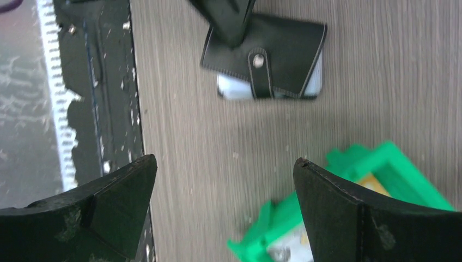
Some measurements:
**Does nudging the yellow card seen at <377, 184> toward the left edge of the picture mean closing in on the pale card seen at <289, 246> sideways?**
yes

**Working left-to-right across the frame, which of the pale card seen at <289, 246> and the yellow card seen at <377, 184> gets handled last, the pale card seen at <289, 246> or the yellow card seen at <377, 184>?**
the yellow card

